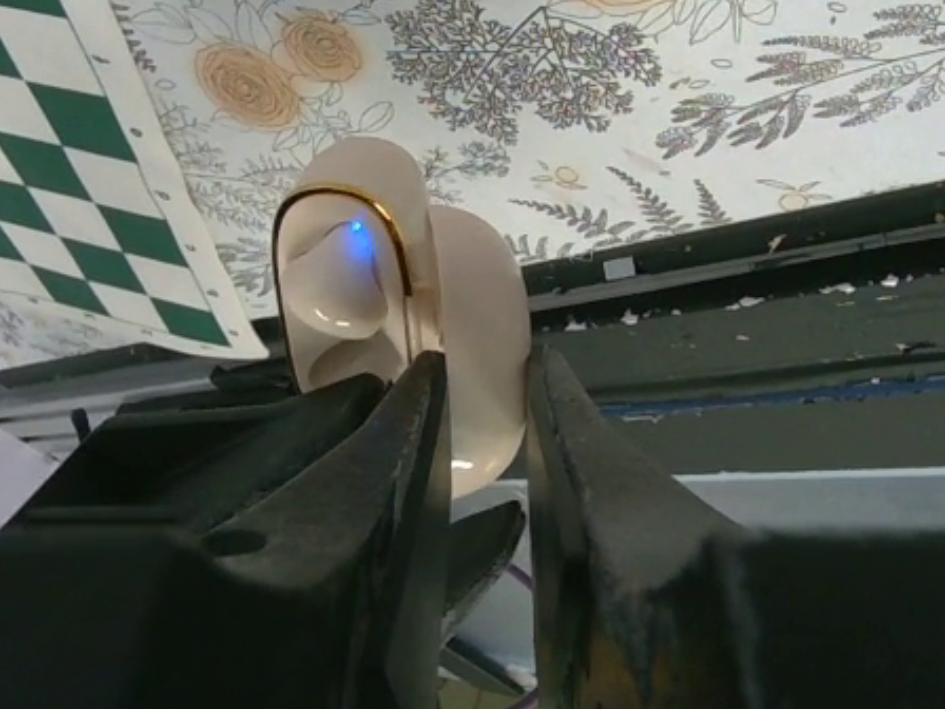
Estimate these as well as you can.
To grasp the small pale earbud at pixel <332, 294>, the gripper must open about 1.6 centimetres.
